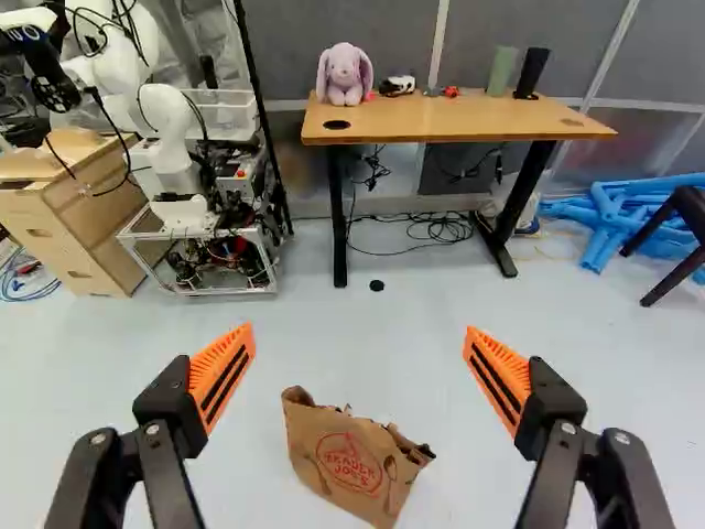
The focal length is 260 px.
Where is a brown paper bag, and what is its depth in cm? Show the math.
Location: (350, 461)
Edge pixels: (283, 417), (409, 490)
Size in the image = sqrt((409 - 283)**2 + (490 - 417)**2) = 146 px
True size ~ 34.5 cm
Depth = focal length * true size / size in the image = 260 * 34.5 / 146 = 61.4 cm
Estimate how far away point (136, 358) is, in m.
1.047
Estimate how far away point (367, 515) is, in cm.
71.2
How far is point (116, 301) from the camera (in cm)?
123.8
